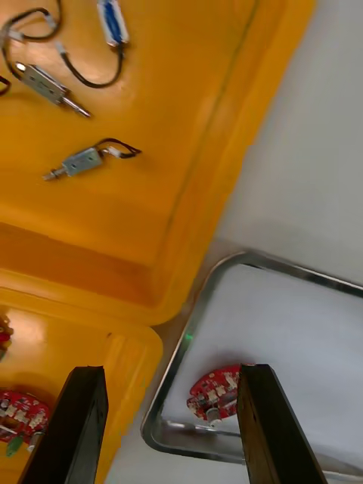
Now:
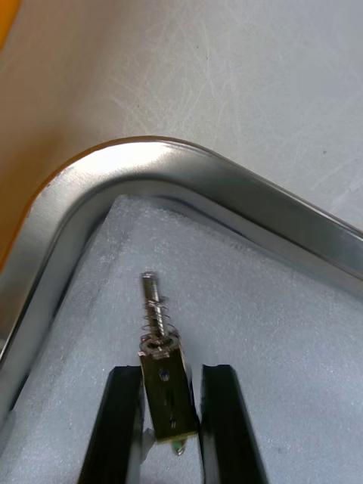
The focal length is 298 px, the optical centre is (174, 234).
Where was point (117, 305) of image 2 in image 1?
[222, 296]
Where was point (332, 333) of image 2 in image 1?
[300, 293]
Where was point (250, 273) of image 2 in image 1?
[270, 278]
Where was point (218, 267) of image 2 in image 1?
[258, 277]
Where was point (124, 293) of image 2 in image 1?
[225, 292]
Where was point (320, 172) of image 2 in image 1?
[292, 239]
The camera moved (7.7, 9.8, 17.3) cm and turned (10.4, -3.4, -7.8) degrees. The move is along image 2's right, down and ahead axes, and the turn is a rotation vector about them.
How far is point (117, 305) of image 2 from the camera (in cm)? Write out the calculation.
Same point in image 1: (222, 296)
Lens distortion: small
Without the rotation = (222, 296) rotated by (-10.4, 3.4, 7.8) degrees = (230, 364)
Shift in x = 230 - 117 = 113 px
Pixels from centre = 230 - 174 = 56 px
Depth = (focal length * move right - pixels from centre * move ahead) / shift = (298 * 7.7 - 56 * 17.3) / 113 = (2294.6 - 968.8) / 113 = 1325.8 / 113 = 11.7 cm
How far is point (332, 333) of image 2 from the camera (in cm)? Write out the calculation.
Same point in image 1: (300, 293)
Lens distortion: small
Without the rotation = (300, 293) rotated by (-10.4, 3.4, 7.8) degrees = (316, 374)
Shift in y = 374 - 333 = 41 px
Pixels from centre = 374 - 234 = 140 px
Depth = (focal length * move down - pixels from centre * move ahead) / shift = (298 * 9.8 - 140 * 17.3) / 41 = (2920.4 - 2422) / 41 = 498.4 / 41 = 12.2 cm
